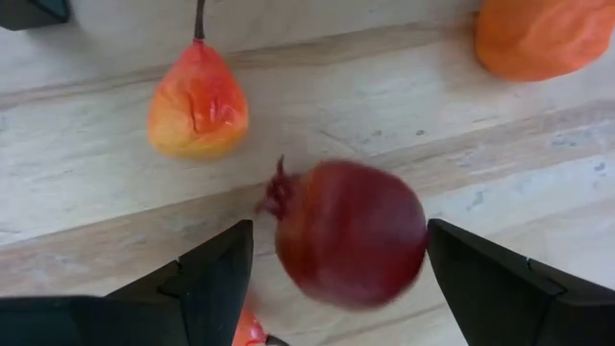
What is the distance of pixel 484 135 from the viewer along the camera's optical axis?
0.13 m

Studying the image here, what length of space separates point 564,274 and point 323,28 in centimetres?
10.3

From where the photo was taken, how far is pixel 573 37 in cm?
10.1

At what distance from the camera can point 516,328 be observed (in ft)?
0.22

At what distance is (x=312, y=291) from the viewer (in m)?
0.10

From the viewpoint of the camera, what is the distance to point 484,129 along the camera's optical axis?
13.1 cm

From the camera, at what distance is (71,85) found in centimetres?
10.1

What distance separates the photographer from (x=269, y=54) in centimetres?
11.2

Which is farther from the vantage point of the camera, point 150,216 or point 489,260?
point 150,216

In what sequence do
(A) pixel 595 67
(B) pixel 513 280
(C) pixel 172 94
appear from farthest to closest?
1. (A) pixel 595 67
2. (C) pixel 172 94
3. (B) pixel 513 280

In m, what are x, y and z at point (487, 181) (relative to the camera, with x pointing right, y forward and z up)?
(0.077, 0.134, -0.002)

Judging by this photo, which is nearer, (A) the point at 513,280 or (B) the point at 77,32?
(A) the point at 513,280

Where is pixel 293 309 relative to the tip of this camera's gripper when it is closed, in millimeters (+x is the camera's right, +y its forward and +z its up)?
(-17, 14, -34)

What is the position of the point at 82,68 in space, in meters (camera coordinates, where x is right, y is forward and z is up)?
(-0.075, 0.101, 0.035)

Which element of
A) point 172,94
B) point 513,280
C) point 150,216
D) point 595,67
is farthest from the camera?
point 595,67

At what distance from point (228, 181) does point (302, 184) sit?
2.7cm

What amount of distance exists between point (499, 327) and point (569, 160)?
11.2 centimetres

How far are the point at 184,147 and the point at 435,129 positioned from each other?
0.10 meters

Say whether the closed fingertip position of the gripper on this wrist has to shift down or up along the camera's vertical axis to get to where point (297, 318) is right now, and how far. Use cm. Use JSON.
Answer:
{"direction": "down", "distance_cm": 3.8}

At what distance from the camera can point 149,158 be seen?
108 millimetres

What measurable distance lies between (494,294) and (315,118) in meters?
0.08

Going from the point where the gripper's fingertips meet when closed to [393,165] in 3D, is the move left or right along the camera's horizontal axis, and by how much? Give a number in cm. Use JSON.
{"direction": "right", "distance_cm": 2.3}

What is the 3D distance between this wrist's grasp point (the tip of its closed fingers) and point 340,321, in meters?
0.04

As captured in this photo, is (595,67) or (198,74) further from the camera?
(595,67)

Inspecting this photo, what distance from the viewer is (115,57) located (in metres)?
0.10

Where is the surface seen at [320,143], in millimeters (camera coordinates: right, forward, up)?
(4, 119, 12)

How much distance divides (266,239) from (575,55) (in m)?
0.12
